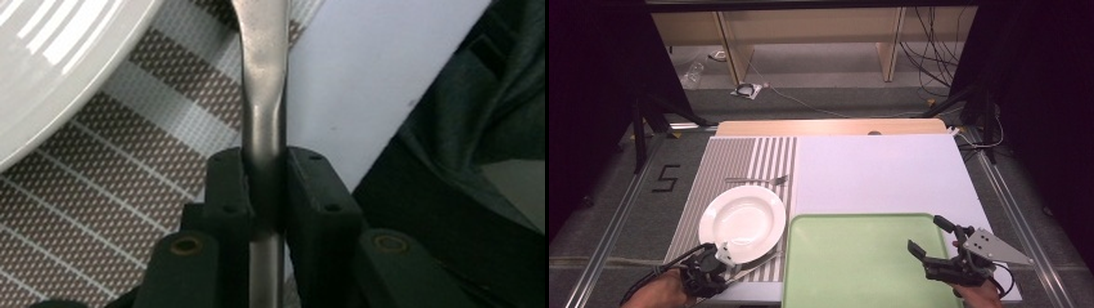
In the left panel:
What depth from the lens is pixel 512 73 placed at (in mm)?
191

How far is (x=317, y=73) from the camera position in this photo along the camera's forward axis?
0.374ft

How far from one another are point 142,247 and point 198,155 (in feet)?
0.105

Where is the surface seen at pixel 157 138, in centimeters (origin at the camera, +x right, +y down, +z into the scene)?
(-3.3, -0.4, 11.1)

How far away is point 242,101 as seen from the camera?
3.69 inches

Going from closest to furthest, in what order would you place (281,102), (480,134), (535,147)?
(281,102) → (535,147) → (480,134)

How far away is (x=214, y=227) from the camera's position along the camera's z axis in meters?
0.071

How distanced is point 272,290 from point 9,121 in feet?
0.225

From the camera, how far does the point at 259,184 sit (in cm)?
9.3

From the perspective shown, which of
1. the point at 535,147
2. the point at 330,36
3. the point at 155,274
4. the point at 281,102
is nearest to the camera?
the point at 155,274

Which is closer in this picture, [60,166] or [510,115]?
[60,166]

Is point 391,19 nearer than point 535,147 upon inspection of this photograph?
Yes

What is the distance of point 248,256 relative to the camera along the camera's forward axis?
73mm

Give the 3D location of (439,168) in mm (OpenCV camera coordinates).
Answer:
(94, 8, 239)

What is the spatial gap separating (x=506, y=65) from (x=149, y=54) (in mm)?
163

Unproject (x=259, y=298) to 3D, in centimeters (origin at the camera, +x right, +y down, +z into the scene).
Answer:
(-0.3, 3.4, 9.5)

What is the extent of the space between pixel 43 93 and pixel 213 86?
0.149 feet

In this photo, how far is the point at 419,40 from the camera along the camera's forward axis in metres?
0.116

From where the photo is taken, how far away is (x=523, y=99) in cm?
19.5

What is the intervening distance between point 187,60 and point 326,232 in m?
0.063

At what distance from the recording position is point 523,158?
0.203 meters

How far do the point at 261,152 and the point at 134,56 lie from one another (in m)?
0.047

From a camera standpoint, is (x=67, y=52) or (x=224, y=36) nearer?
(x=67, y=52)
